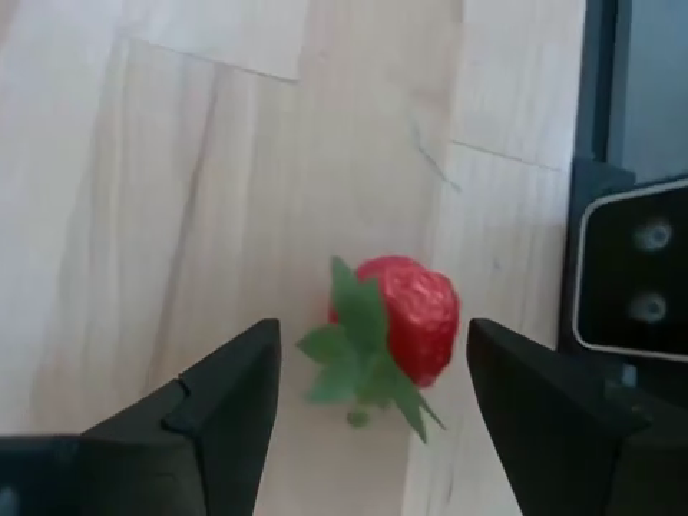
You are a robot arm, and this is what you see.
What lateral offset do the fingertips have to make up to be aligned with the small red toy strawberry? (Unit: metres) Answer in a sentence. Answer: In the left-right direction, the small red toy strawberry is displaced from the claw by 0.006 m right.
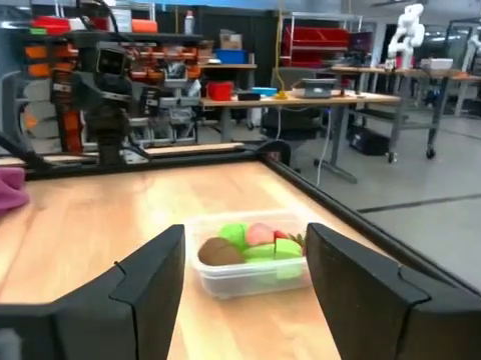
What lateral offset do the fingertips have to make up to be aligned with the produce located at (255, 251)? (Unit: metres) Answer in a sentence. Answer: In the left-right direction, the produce located at (255, 251) is displaced from the claw by 0.036 m right.
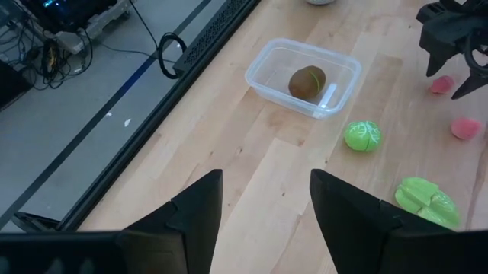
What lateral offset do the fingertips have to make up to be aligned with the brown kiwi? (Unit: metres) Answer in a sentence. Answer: In the left-right direction, the brown kiwi is displaced from the claw by 0.089 m right.
